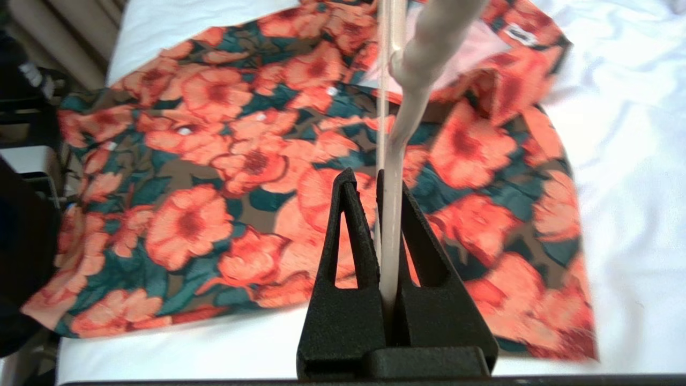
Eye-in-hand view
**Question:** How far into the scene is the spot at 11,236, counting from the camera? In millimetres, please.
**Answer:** 396 mm.

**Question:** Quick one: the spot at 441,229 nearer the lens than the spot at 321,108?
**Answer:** Yes.

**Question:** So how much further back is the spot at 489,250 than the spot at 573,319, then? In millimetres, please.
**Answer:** 43 mm.

